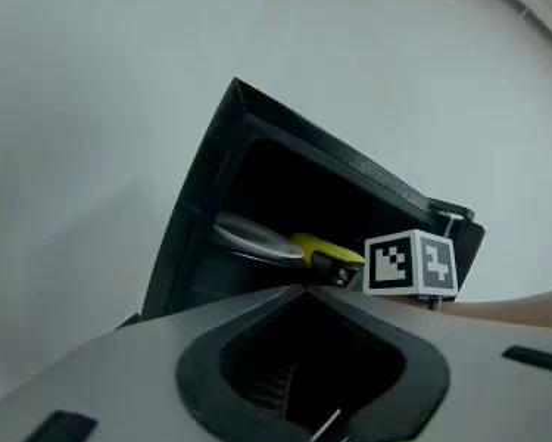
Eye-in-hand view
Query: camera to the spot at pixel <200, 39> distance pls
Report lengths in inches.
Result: 20.5
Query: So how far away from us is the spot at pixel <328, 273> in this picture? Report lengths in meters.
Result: 0.342
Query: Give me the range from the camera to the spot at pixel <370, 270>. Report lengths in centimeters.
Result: 23.9
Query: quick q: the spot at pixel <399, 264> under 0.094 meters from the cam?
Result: no
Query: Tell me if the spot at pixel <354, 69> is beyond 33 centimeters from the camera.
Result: yes
